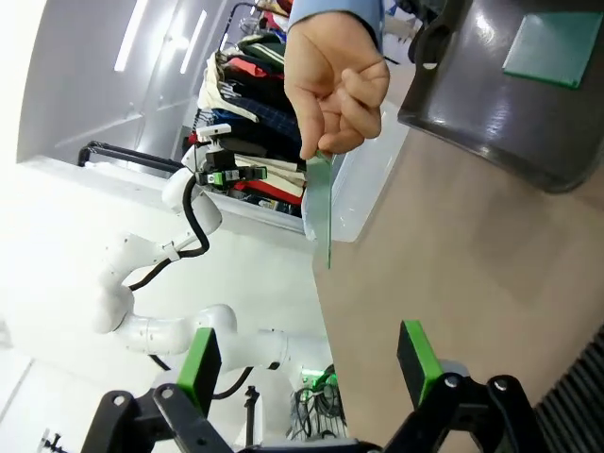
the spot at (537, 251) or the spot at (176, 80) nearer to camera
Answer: The spot at (537, 251).
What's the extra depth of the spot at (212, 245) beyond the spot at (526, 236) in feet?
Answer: About 5.4 feet.
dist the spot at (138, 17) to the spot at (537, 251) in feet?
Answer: About 11.4 feet.
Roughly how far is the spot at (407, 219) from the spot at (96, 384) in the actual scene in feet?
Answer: About 10.1 feet.
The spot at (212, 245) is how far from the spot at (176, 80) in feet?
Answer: About 12.9 feet.
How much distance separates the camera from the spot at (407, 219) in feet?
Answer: About 1.8 feet.
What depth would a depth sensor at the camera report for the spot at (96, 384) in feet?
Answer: About 8.0 feet.
